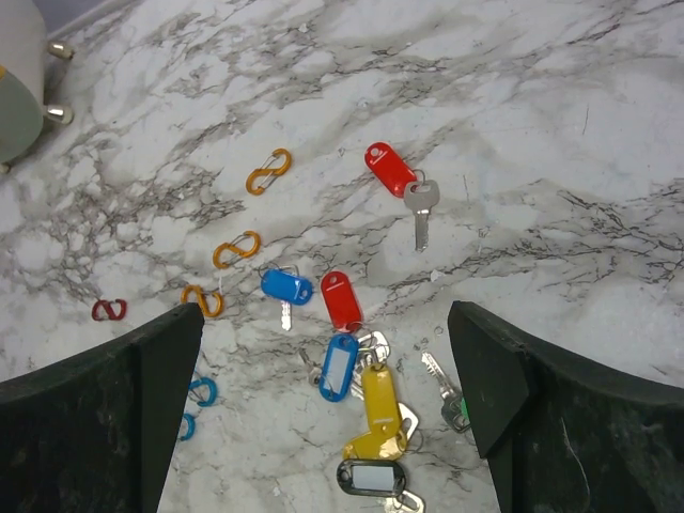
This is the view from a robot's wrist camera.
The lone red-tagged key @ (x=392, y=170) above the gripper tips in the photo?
yes
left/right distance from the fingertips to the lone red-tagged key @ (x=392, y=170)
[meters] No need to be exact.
0.05 to the right
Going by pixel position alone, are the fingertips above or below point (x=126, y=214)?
below
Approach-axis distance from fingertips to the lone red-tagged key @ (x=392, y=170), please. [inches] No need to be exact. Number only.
7
